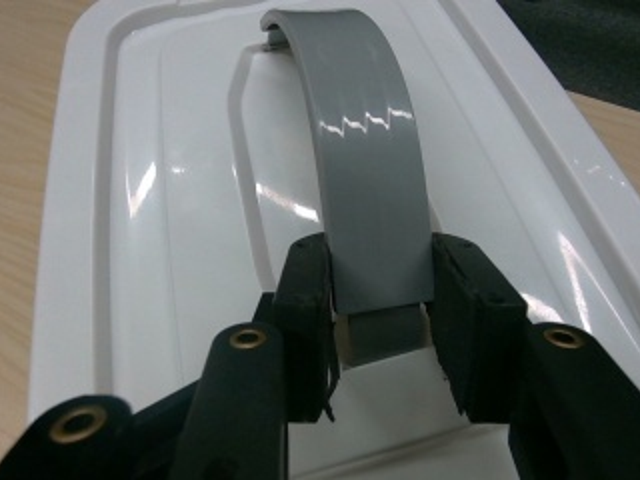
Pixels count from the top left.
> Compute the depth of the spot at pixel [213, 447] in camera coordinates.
Looks like 0.051 meters.
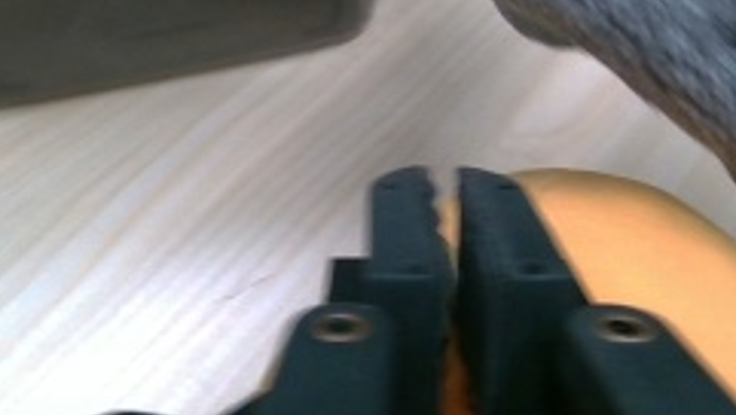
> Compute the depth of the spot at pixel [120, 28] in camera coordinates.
Looks like 0.269 meters.
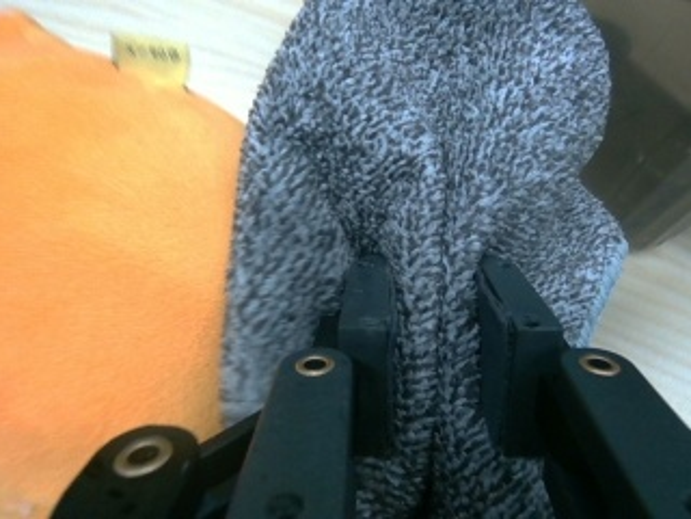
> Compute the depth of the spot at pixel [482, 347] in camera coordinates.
Looks like 0.077 meters.
